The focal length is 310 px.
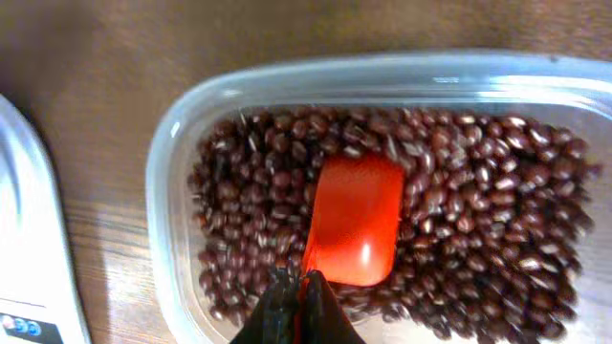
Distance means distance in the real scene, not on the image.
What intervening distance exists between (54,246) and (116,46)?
14.4 cm

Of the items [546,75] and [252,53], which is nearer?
[546,75]

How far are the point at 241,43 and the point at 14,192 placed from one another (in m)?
0.174

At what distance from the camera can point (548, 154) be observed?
12.2 cm

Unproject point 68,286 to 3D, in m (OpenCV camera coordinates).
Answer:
(-0.171, 0.084, 0.224)

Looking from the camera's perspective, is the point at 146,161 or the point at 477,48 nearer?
the point at 477,48

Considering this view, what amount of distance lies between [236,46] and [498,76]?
12.8 cm

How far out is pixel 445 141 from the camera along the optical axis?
12.6 centimetres

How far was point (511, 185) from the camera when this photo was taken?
0.403ft

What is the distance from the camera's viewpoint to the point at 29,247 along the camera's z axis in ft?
0.691

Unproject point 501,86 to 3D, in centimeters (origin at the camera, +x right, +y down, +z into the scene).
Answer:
(8.2, -3.5, 12.7)

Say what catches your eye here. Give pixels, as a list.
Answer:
- orange-red scoop [356,220]
- clear tub [172,152]

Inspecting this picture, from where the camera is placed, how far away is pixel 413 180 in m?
0.129

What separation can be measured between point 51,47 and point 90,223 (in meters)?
0.123

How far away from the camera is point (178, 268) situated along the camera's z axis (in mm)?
192

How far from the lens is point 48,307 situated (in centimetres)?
21.9

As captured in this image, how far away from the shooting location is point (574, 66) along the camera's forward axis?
0.125m
